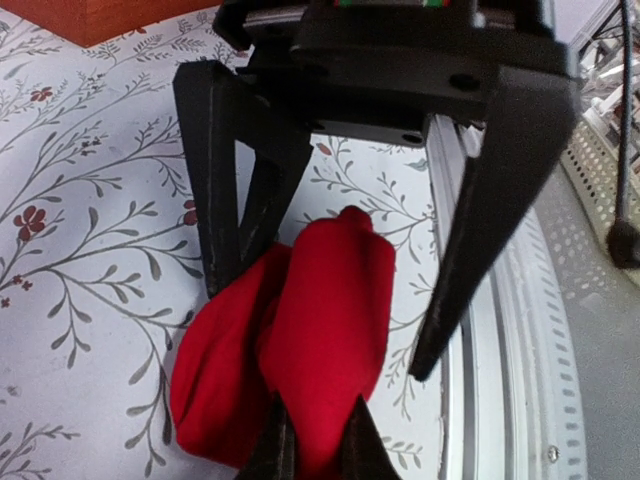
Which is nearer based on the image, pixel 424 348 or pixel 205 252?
pixel 424 348

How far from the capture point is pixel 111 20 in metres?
0.170

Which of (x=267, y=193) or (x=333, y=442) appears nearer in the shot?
(x=333, y=442)

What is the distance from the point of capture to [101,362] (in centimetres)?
8.8

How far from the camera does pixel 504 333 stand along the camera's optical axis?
16.7 centimetres

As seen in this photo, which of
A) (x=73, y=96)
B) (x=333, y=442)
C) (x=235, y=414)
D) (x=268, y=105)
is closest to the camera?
(x=333, y=442)

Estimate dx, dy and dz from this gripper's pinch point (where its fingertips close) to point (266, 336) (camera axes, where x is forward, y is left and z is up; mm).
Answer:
(5, 15, 21)

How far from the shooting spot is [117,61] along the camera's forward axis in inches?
6.70

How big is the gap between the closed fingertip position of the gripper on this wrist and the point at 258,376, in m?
0.020

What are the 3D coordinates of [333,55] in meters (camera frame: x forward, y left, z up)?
(0.074, -0.004, 0.043)

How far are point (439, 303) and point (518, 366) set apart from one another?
0.130 m

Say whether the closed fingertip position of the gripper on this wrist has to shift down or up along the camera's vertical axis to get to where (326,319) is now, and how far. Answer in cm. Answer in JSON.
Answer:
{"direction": "up", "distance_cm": 3.0}

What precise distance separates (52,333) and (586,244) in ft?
1.471

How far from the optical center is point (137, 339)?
3.85 inches

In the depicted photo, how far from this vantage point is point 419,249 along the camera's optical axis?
17.7 cm

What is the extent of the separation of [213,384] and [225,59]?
210 mm

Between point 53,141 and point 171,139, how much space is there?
0.060 meters

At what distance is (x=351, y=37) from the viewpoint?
7.0cm

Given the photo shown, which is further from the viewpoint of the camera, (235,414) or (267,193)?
(267,193)

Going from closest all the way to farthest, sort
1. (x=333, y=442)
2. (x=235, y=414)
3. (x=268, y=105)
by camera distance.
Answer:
(x=333, y=442), (x=235, y=414), (x=268, y=105)

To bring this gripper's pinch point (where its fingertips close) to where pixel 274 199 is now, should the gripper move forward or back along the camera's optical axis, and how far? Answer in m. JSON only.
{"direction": "forward", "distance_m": 0.035}

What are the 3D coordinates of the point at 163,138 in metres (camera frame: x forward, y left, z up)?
(0.150, 0.075, 0.047)

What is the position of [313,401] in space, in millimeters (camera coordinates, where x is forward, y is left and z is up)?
(73, 1, -39)

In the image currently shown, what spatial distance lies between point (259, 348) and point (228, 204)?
0.045 metres

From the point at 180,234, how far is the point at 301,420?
0.086m

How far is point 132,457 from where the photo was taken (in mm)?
76

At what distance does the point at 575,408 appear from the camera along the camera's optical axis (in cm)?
15.5
